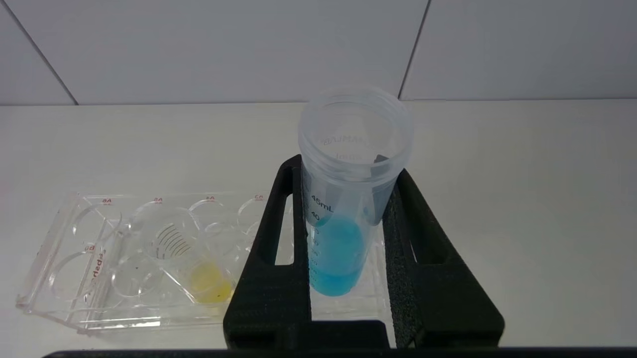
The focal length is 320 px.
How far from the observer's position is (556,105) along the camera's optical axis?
44.7cm

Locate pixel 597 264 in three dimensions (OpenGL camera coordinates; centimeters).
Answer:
(27.3, -8.5, -30.7)

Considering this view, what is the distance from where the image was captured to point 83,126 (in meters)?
0.378

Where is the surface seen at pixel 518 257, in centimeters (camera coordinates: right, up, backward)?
(19.7, -7.8, -30.8)

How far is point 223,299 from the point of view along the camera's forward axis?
248 mm

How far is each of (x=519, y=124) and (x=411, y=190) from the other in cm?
40.2

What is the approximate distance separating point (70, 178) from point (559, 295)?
49.2 centimetres

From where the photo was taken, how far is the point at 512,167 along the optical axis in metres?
0.374

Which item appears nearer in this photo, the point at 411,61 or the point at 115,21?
the point at 115,21

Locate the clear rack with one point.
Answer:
(124,259)

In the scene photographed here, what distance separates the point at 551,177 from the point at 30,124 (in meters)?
0.613

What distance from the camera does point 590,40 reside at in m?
0.378

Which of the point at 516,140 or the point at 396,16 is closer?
the point at 396,16

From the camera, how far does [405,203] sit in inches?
4.05

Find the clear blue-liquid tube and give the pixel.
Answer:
[343,219]

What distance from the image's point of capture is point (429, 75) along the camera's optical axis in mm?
404

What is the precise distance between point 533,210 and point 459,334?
1.132 ft

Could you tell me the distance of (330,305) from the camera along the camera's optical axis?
270mm

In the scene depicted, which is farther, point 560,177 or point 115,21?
point 560,177
